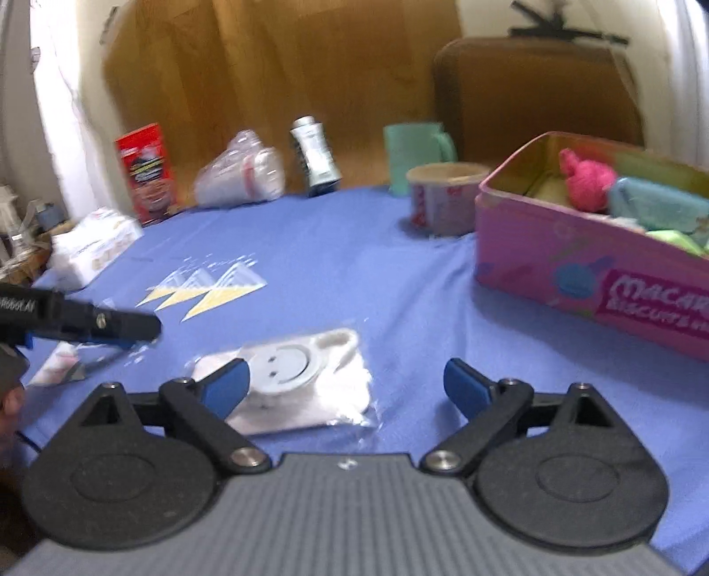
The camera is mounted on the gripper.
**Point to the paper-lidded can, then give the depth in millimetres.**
(443, 204), 288 millimeters

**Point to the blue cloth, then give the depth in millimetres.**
(355, 266), 279 millimeters

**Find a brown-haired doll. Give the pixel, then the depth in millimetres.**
brown-haired doll not found

